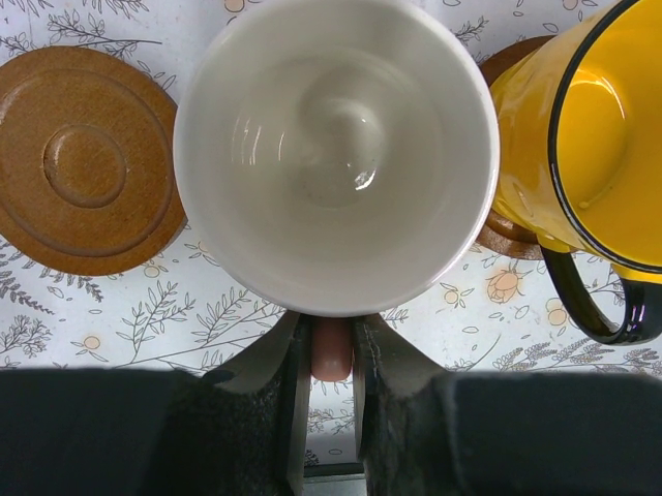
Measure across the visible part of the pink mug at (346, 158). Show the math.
Physical span ≈ 8.0 cm
Edges: (174, 158), (499, 158)
Span in pixels = 499 − 174 = 325 px
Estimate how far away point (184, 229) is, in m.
0.214
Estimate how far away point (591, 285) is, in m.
0.227
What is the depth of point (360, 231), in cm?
13.4
